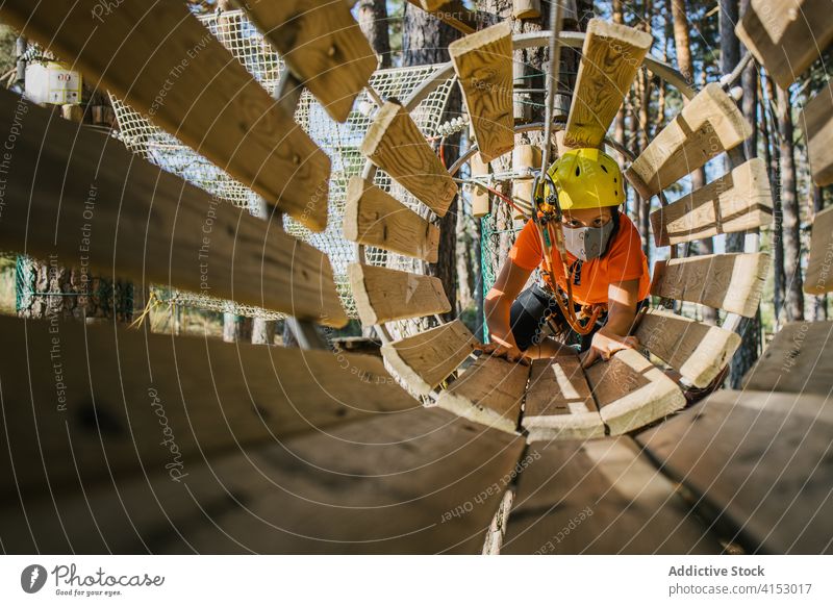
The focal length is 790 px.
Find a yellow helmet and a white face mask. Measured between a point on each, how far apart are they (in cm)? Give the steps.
Yellow helmet: pixel (585, 179), depth ≈ 239.7 cm
White face mask: pixel (587, 241), depth ≈ 250.8 cm
Gap in the image plane ≈ 18.0 cm
Depth gap = 250.8 − 239.7 = 11.1 cm
Straight-line distance = √(gap in the image plane² + depth gap²) = √(18.0² + 11.1²) = 21.1 cm
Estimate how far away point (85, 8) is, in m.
1.422
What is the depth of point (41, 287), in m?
3.561
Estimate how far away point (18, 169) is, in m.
1.359
